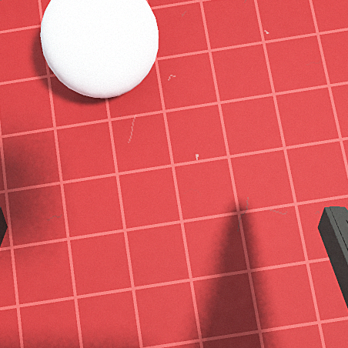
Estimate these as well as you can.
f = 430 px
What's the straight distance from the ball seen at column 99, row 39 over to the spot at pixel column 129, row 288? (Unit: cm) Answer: 9.2 cm
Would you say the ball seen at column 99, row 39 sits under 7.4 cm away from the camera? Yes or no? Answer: no
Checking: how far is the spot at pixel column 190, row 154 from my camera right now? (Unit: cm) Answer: 17.5 cm
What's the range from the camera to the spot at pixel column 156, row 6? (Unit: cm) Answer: 18.4 cm
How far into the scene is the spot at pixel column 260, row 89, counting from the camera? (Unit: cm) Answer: 17.9 cm
